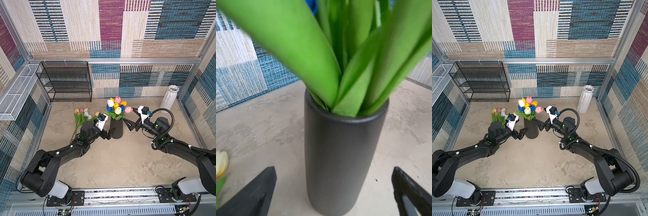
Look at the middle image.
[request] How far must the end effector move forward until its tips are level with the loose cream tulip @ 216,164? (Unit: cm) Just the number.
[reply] 9.9
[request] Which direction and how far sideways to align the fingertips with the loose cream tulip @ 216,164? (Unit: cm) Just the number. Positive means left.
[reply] +21.8
